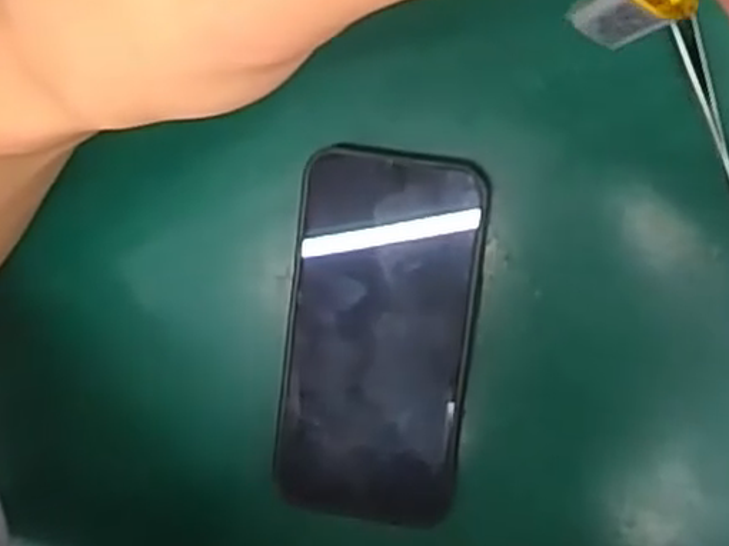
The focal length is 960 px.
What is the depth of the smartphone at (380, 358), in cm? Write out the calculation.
Edge pixels: (399, 150), (358, 517)
Real size across the line of sight ~ 14.9 cm
Size in the image = sqrt((399 - 358)**2 + (517 - 150)**2) = 369 px
Depth = focal length * real size / size in the image = 960 * 14.9 / 369 = 38.8 cm
